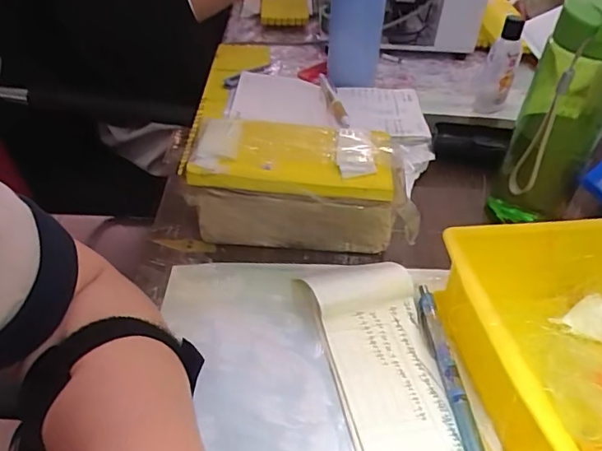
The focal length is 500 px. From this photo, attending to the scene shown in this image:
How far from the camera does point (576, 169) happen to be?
0.435m

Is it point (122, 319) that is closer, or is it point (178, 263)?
point (122, 319)

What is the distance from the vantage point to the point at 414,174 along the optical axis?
53.3 centimetres

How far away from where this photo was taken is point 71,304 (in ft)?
0.818

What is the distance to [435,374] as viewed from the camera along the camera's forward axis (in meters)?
0.349

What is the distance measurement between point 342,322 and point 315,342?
0.082ft

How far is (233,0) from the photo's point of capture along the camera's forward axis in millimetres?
900

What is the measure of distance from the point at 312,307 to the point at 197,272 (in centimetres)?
10.1

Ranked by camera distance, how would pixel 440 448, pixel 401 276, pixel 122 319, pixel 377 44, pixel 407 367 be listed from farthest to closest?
pixel 377 44, pixel 401 276, pixel 407 367, pixel 440 448, pixel 122 319

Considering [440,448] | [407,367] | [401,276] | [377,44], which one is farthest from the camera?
[377,44]

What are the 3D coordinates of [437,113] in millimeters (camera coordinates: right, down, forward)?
(183, -150, 674)

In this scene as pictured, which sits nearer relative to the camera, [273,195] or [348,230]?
[273,195]

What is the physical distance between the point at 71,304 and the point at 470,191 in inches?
16.15

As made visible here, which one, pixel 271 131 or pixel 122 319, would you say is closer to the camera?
pixel 122 319

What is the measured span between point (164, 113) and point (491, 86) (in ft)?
1.490

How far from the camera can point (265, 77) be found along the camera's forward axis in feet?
2.194

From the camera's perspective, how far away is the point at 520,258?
370mm

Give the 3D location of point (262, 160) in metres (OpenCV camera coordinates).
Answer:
(-0.030, -0.051, 0.396)

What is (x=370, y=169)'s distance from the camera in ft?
1.252

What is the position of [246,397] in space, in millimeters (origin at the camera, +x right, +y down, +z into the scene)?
(-36, 112, 329)

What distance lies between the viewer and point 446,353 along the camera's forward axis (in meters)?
0.348

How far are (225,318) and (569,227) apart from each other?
26.3 centimetres

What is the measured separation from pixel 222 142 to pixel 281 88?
0.299 meters
